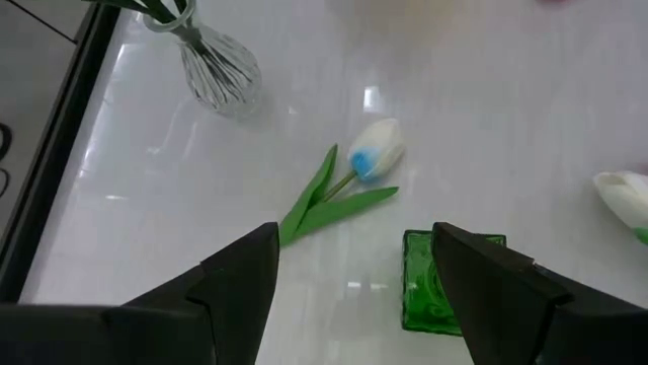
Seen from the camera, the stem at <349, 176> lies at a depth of 25.5 cm.
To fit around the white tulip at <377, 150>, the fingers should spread 4.5 cm.
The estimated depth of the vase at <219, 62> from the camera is 25.1 cm.
